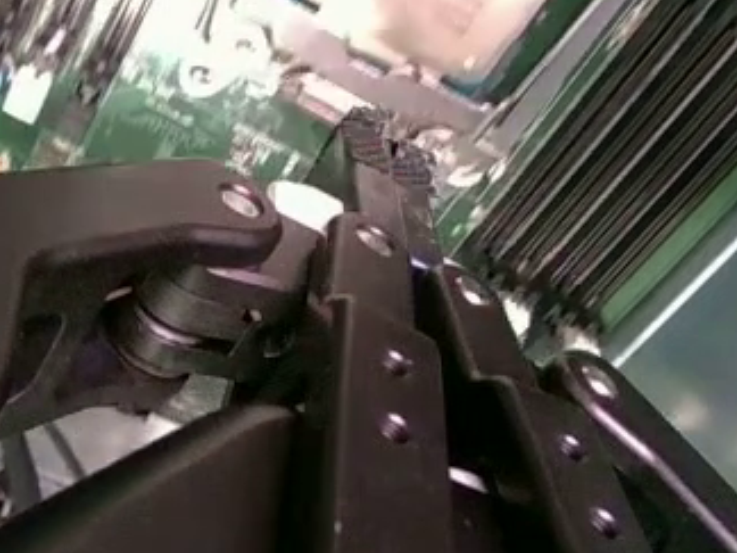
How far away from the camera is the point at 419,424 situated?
86 millimetres

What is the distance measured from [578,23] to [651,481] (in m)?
0.105

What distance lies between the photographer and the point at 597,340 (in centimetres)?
21.7

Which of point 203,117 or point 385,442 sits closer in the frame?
point 385,442

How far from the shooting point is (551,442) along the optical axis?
0.311 ft

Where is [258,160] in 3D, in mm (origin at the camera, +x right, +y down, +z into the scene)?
(-25, -26, 201)

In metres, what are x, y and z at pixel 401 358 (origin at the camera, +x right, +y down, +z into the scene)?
(0.003, 0.008, 0.095)

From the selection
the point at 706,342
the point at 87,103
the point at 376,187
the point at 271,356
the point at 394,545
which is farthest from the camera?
the point at 706,342

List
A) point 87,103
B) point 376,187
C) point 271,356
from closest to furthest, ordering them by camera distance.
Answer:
1. point 271,356
2. point 376,187
3. point 87,103

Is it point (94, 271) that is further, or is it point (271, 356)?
point (271, 356)

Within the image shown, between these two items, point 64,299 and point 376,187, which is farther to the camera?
point 376,187

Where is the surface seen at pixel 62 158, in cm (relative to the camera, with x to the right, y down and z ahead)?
(-6.9, -2.7, 19.9)

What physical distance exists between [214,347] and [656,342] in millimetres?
138

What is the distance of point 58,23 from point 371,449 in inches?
5.24

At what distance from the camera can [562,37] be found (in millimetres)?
184

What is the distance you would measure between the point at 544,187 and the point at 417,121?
34 mm

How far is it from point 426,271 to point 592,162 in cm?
8.6

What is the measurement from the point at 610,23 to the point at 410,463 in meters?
0.131

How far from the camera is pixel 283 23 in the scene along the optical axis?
17.6cm

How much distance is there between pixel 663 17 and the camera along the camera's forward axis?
183mm

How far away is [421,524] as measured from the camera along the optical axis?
2.90 inches

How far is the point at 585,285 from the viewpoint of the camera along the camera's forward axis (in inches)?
8.60

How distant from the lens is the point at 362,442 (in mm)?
79
